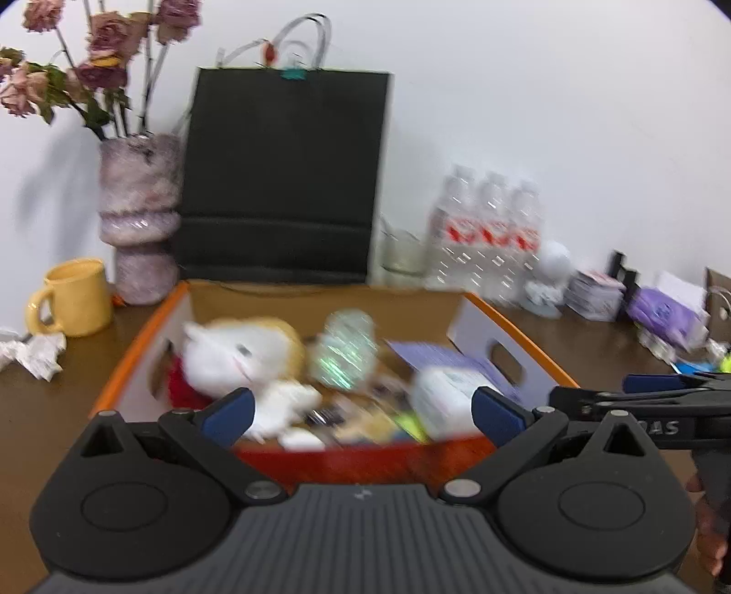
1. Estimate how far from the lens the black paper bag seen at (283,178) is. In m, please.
Looks like 0.387 m.
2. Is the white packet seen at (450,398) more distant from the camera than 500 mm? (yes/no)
no
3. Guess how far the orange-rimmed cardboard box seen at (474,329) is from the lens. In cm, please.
Around 38.0 cm.
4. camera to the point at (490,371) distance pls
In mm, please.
Approximately 331 mm.
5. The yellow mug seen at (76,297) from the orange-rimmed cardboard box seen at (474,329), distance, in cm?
Roughly 48.3 cm.
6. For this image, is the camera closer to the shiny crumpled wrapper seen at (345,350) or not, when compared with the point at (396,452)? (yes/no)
no
